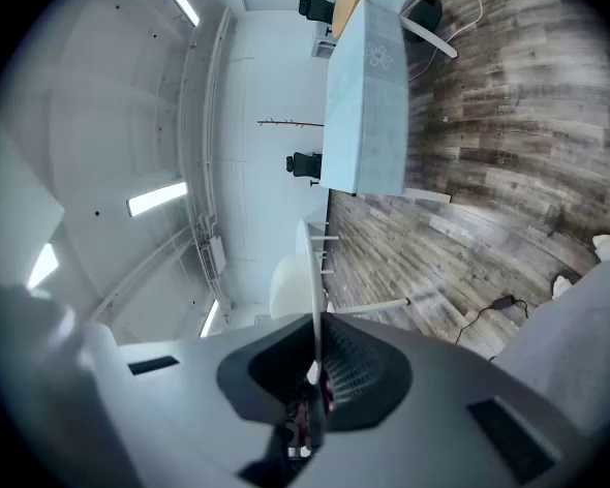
Of the point at (344, 280) and the point at (457, 285), which has the smaller depth? point at (457, 285)
If I'm looking through this camera, how far away is the point at (177, 247)? Use m. 2.76
From the camera, how far is the point at (285, 180)? Use m. 3.30
Between the point at (314, 128) and the point at (440, 199), which is at greater depth? point at (314, 128)
Could you tell me how far apart the point at (365, 99) and the point at (177, 247) really are? Use m. 3.72
Quick one: depth of the point at (365, 99)? Use m. 0.47
What is the direct line distance between the point at (344, 280) and the point at (314, 128)? Use m. 3.18
Now find how far the point at (457, 285) is from the point at (285, 180). Use m. 3.38
